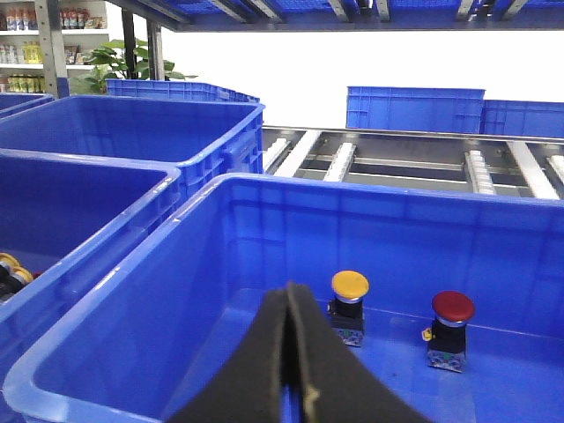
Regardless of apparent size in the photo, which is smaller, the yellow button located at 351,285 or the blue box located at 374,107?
the yellow button
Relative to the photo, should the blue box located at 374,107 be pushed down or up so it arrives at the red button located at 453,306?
down
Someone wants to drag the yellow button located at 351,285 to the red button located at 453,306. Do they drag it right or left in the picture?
right
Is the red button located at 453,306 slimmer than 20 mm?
no
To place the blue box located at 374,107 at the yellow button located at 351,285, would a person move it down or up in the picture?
down
